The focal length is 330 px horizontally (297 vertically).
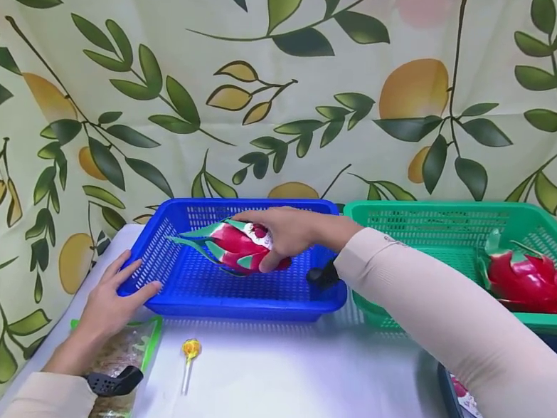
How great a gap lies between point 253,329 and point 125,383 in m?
0.203

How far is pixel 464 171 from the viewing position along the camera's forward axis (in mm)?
603

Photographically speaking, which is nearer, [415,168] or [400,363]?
[400,363]

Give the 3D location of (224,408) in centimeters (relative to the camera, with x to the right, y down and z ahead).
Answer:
(-7.2, 29.5, 43.0)

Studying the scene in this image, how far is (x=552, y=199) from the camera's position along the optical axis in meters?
0.617

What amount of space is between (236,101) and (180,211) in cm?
26.9

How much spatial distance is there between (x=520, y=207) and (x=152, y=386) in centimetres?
68.7

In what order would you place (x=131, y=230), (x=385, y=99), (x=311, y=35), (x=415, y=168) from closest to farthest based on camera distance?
(x=311, y=35)
(x=385, y=99)
(x=415, y=168)
(x=131, y=230)

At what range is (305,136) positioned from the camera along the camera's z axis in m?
0.577

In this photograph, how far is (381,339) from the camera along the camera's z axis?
508 mm

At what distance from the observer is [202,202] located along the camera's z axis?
0.684 meters

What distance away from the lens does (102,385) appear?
38.4 centimetres

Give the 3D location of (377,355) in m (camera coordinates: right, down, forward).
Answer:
(0.148, 0.243, 0.489)

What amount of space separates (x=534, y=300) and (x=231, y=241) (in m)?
0.435

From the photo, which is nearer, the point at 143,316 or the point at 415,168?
the point at 143,316

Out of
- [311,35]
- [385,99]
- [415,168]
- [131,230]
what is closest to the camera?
[311,35]

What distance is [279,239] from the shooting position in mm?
431

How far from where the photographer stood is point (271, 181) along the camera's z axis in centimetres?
64.6

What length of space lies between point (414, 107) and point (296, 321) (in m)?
0.421

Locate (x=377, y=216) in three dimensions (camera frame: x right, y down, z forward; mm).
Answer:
(202, 18, 679)

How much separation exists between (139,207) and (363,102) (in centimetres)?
51.8

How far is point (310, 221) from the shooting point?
0.416 meters
